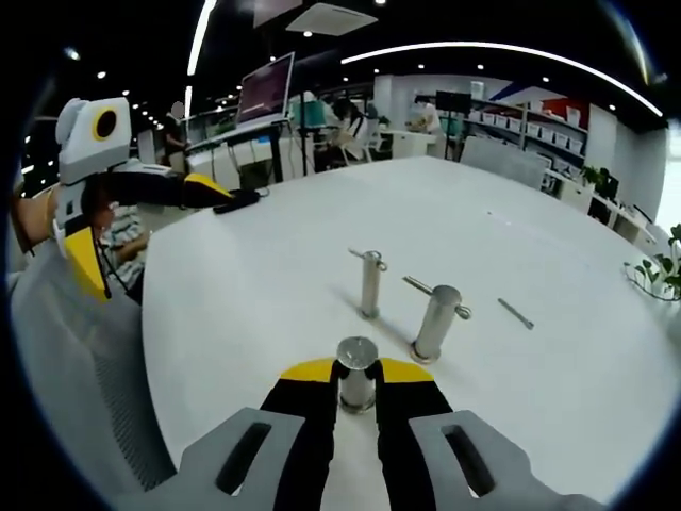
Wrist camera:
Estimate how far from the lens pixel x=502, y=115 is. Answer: ~336.8 centimetres.
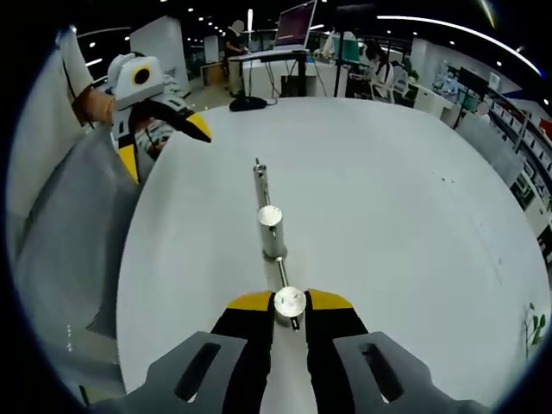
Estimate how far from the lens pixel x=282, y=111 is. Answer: ~45.0 centimetres.
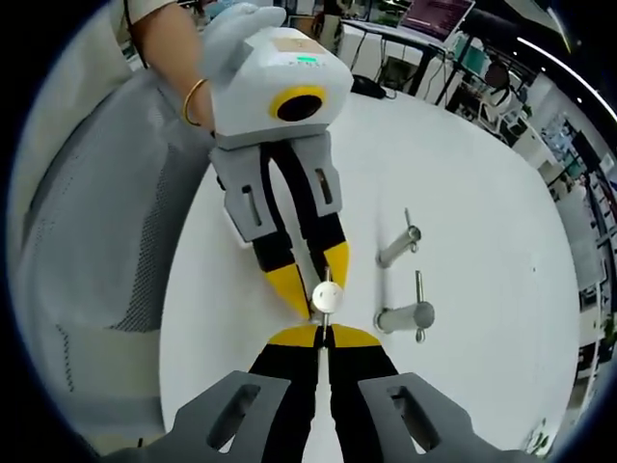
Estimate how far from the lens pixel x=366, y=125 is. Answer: ~30.8 centimetres.
